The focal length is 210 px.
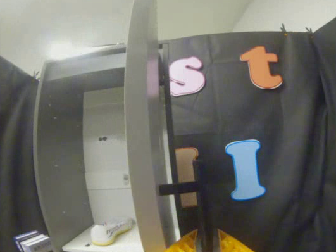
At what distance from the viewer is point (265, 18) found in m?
1.399

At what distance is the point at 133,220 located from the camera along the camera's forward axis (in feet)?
2.275

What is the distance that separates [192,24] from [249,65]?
6.197ft

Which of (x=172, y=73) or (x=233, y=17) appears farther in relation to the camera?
(x=233, y=17)

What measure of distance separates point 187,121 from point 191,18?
1.962m

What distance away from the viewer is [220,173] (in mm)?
832

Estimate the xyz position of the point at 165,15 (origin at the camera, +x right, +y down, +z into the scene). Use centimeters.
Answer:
(-10.1, -148.1, 210.8)

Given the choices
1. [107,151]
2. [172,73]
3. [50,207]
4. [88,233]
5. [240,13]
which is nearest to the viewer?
[50,207]

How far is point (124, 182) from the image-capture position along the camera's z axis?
0.734 meters

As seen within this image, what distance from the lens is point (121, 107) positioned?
817 mm

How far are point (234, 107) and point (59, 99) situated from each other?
2.231ft

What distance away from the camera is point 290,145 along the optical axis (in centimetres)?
72.4

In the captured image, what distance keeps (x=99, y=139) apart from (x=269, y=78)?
0.760m

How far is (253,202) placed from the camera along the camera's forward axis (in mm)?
774

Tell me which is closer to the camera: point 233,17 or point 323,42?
point 323,42

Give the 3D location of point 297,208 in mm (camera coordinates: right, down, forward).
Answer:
(537, 396, 682)

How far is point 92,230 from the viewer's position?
0.482m
